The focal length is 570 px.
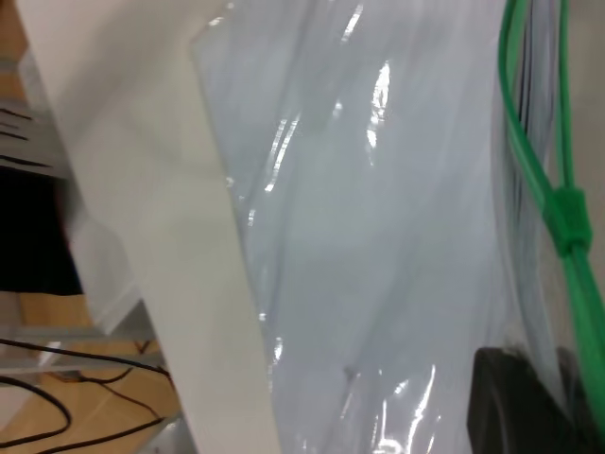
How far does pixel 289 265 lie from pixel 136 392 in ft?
4.092

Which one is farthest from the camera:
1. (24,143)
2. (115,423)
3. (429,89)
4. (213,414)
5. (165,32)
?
(115,423)

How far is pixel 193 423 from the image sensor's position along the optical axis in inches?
13.28

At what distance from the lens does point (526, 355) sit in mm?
118

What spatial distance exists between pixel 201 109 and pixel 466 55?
0.176m

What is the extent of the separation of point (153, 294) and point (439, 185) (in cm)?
20.9

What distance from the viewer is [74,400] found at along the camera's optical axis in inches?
63.76

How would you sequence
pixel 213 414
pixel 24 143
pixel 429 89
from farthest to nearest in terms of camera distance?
pixel 24 143 > pixel 213 414 > pixel 429 89

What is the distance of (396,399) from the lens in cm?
26.7

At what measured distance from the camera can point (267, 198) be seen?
1.048ft

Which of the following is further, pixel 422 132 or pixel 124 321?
pixel 124 321

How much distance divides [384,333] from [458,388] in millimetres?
40

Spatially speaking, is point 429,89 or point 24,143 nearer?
point 429,89

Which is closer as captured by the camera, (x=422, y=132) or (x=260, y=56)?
(x=422, y=132)

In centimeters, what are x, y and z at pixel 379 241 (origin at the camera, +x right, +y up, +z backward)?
(3.9, -0.5, -26.9)

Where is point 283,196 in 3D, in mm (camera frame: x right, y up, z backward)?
(-8, 19, -312)

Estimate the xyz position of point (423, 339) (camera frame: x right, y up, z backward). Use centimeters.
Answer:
(5.6, -4.7, -25.6)

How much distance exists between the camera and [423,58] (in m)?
0.265

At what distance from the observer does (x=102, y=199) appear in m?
0.431

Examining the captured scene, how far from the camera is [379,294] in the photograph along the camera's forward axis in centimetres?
26.6

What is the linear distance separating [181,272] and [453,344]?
0.594ft

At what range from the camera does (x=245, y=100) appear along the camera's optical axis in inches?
13.37

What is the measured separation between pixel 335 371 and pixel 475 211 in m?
0.102
